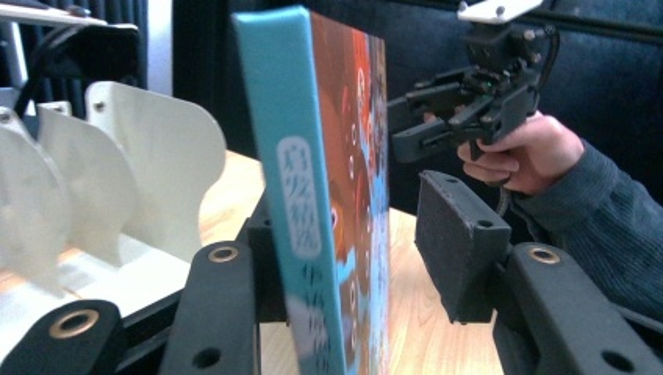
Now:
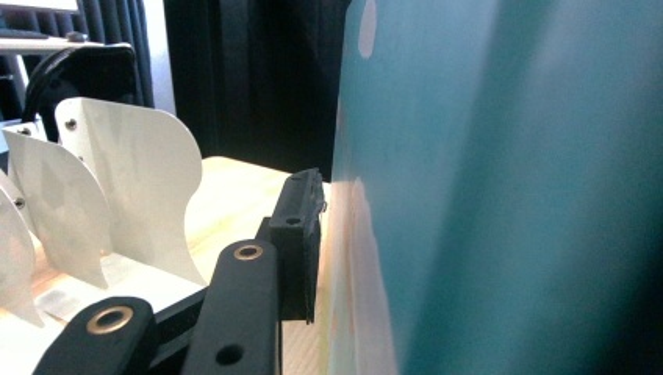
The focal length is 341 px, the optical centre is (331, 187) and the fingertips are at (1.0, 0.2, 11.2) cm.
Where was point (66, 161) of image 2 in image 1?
[94, 141]
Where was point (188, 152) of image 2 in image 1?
[212, 142]
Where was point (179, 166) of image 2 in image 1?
[199, 155]
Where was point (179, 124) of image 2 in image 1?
[205, 115]
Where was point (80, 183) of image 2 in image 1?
[103, 163]
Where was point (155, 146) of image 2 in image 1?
[176, 133]
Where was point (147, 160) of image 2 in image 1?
[166, 145]
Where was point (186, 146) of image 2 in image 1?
[211, 136]
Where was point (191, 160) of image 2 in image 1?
[214, 150]
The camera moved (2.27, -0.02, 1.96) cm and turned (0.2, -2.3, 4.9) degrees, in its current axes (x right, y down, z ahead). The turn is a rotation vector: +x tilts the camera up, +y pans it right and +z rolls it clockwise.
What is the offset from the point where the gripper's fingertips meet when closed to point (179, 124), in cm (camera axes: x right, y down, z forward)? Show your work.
Same point in image 1: (205, 115)
Lens distortion: small
Corrected for the turn = (205, 115) rotated by (-0.2, 2.3, -4.9) degrees = (215, 128)
Shift in x = 215 - 179 = 36 px
Pixels from centre = 215 - 331 = -116 px
Depth = (focal length × move right - pixels from centre × move ahead) / shift = (341 × 2.27 - (-116) × 1.96) / 36 = (774.07 - (-227.36)) / 36 = 1001.43 / 36 = 27.8 cm
Right of the camera = (x - centre x) × depth / focal length = (179 - 331) × 27.8 / 341 = -12.4 cm
Down from the camera = (y - centre y) × depth / focal length = (124 - 187) × 27.8 / 341 = -5.1 cm
From the fingertips = (right, down, depth) - fingertips = (-12.4, -5.1, 27.8) - (1.0, 0.2, 11.2) = (-13.4, -5.3, 16.6) cm
Would closing now pinch that exact spot? no
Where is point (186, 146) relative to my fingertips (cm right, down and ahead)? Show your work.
Same point in image 1: (211, 136)
Lens distortion: small
Corrected for the turn = (211, 136) rotated by (-0.2, 2.3, -4.9) degrees = (222, 148)
Shift in x = 222 - 186 = 36 px
Pixels from centre = 222 - 331 = -109 px
Depth = (focal length × move right - pixels from centre × move ahead) / shift = (341 × 2.27 - (-109) × 1.96) / 36 = (774.07 - (-213.64)) / 36 = 987.71 / 36 = 27.4 cm
Right of the camera = (x - centre x) × depth / focal length = (186 - 331) × 27.4 / 341 = -11.7 cm
Down from the camera = (y - centre y) × depth / focal length = (146 - 187) × 27.4 / 341 = -3.3 cm
From the fingertips = (right, down, depth) - fingertips = (-11.7, -3.3, 27.4) - (1.0, 0.2, 11.2) = (-12.7, -3.5, 16.2) cm
Would closing now pinch that exact spot? no
